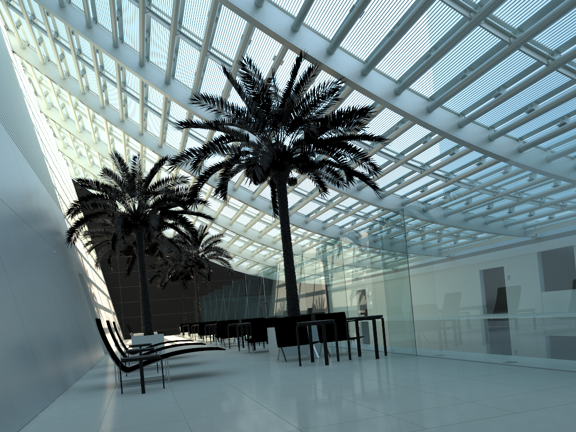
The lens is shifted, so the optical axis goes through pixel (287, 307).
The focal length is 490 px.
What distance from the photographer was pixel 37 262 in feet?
31.3

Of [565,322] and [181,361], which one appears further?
[181,361]

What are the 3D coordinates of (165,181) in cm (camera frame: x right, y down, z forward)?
(-410, -420, 1644)

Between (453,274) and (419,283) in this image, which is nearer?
(453,274)

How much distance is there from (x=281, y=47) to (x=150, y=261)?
30.2 metres

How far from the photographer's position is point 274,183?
12.3m

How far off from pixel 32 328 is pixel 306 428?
16.6ft

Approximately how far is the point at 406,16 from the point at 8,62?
568 inches

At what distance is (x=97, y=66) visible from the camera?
18.2 m

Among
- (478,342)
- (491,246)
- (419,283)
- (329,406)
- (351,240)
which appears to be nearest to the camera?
(329,406)

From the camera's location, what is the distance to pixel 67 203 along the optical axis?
79.8 ft

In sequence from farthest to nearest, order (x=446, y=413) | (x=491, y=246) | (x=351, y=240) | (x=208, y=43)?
(x=208, y=43) > (x=351, y=240) > (x=491, y=246) > (x=446, y=413)

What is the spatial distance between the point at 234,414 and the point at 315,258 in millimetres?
8812

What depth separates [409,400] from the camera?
4.79 m

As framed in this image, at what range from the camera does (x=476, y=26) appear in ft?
30.6

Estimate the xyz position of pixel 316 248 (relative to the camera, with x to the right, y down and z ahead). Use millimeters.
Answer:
(772, -1570, 13071)

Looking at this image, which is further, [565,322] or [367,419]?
[565,322]

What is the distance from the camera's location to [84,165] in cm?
3275

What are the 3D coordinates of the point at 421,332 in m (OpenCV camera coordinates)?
(2.32, 0.44, 8.56)

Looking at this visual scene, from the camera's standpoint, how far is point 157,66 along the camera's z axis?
16484 millimetres

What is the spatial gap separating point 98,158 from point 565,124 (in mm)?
26065

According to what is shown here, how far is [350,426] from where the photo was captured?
3982mm

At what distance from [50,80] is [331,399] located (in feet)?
77.1
